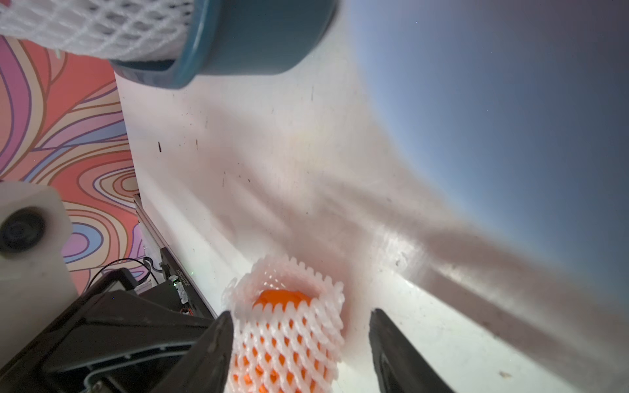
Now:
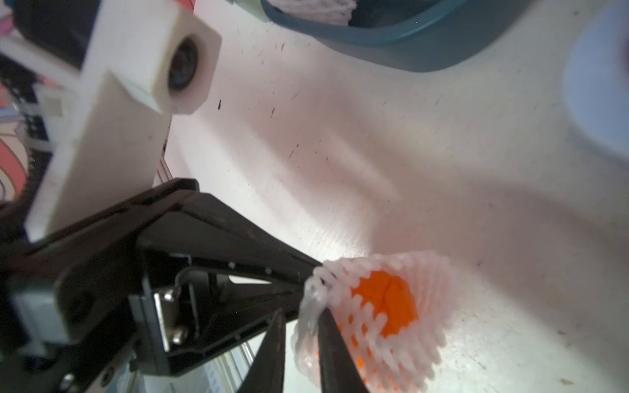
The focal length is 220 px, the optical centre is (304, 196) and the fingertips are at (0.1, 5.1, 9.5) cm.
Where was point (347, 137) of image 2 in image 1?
[257, 154]
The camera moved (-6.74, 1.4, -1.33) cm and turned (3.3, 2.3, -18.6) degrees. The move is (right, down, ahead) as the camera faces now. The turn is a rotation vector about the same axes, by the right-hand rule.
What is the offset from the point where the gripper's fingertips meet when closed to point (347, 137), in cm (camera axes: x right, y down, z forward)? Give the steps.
In image 1: (257, 154)
Lens distortion: small
With the camera's turn undone = (257, 154) rotated by (-3.3, -2.3, 18.6) degrees = (262, 152)
Disparity in x = 262 - 347 = -85 px
Pixels from centre = 262 - 304 = -42 px
Depth = (focal length * move right - pixels from centre * move ahead) / disparity = (220 * (-6.74) - (-42) * (-1.33)) / (-85) = (-1482.8 - 55.86) / (-85) = -1538.66 / (-85) = 18.1 cm
Right of the camera ≈ 3.6 cm
Down from the camera ≈ -4.5 cm
Offset = (right, down, depth) - fingertips = (3.6, -4.5, 18.1) - (0.1, 5.1, 9.5) = (3.5, -9.6, 8.6) cm
Between the fingers? no
